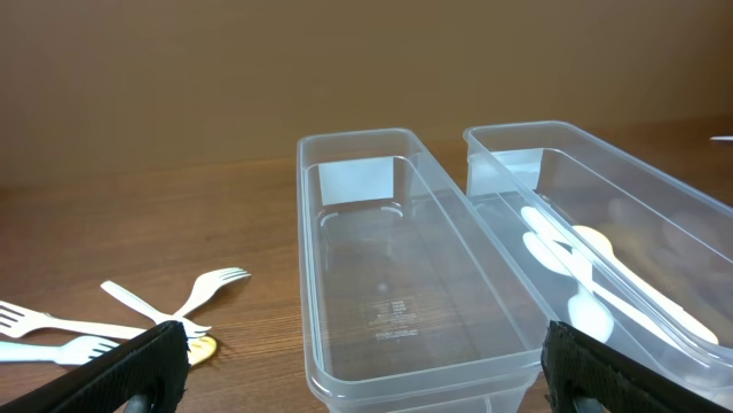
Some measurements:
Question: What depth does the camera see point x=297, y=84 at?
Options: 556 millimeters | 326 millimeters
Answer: 556 millimeters

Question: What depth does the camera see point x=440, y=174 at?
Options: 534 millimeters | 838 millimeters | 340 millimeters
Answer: 340 millimeters

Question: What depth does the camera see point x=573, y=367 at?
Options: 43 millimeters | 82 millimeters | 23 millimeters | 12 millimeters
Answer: 82 millimeters

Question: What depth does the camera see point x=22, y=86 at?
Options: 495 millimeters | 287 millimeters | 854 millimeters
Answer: 495 millimeters

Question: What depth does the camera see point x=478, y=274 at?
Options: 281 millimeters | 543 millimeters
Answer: 281 millimeters

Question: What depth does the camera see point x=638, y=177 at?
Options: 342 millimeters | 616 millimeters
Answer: 342 millimeters

